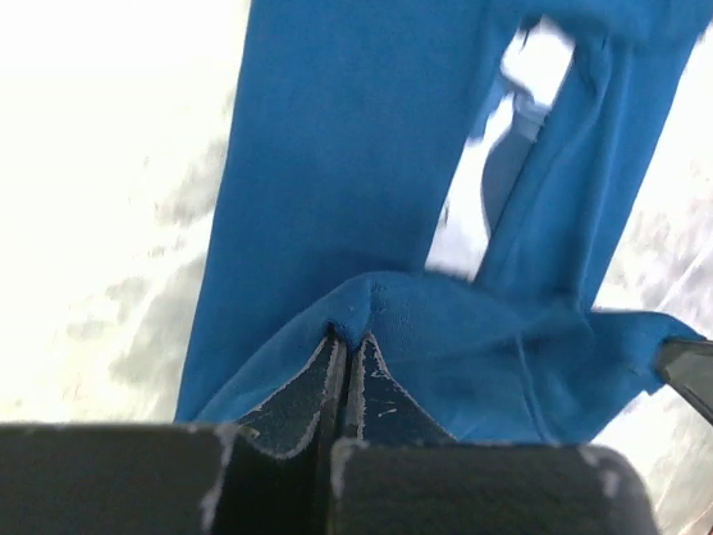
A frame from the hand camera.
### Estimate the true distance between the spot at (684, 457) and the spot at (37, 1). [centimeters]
49.3

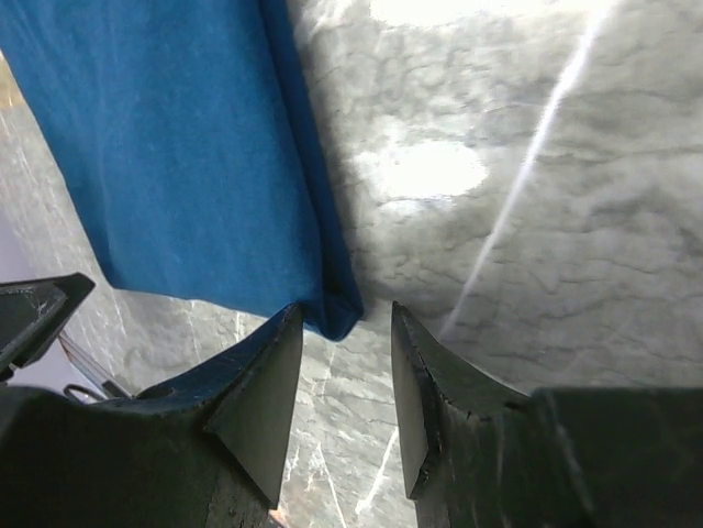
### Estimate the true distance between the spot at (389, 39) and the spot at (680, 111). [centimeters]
6.7

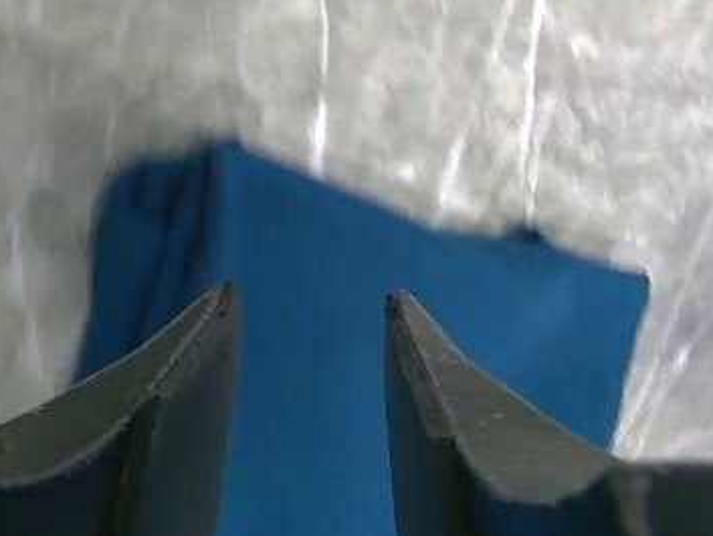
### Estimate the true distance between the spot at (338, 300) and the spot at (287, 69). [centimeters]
7.0

